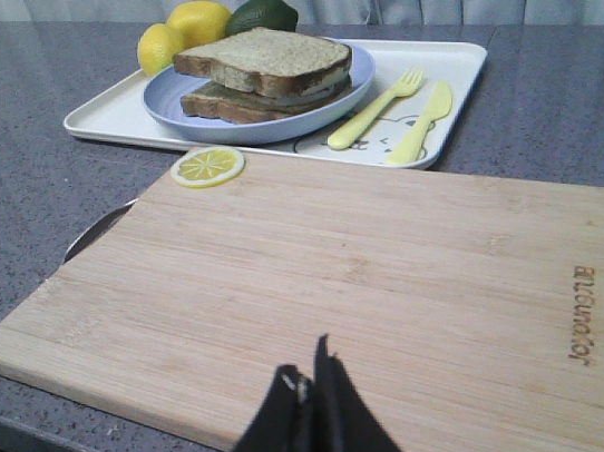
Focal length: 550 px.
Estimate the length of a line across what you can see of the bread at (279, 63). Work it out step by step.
Actual span ≈ 15.0 cm
Endpoints: (191, 48), (347, 76)
Apparent span = sqrt((347 - 191)^2 + (76 - 48)^2) = 158 px
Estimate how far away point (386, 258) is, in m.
0.327
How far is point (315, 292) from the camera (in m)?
0.312
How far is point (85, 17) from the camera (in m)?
0.895
